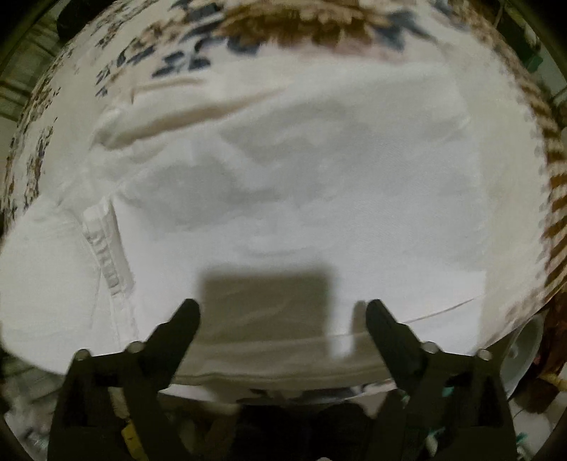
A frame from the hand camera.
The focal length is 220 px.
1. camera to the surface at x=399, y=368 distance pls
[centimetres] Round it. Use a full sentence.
The range from the camera to the surface at x=399, y=368 is 7 cm.
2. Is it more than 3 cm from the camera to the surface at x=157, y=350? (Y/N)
Y
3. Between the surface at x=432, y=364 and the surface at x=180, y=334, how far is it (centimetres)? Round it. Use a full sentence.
The direct distance between the surface at x=180, y=334 and the surface at x=432, y=364 works out to 10 cm.
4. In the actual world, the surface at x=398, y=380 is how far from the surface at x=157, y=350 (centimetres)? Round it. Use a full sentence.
The segment joining the surface at x=398, y=380 and the surface at x=157, y=350 has a length of 9 cm.
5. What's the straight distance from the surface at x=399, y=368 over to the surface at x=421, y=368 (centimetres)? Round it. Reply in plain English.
Straight-line distance, the surface at x=399, y=368 to the surface at x=421, y=368: 1 cm.
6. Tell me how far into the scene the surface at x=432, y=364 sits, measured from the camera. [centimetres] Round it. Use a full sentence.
The depth of the surface at x=432, y=364 is 6 cm.
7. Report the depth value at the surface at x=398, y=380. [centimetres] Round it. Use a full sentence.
The range from the camera to the surface at x=398, y=380 is 6 cm.
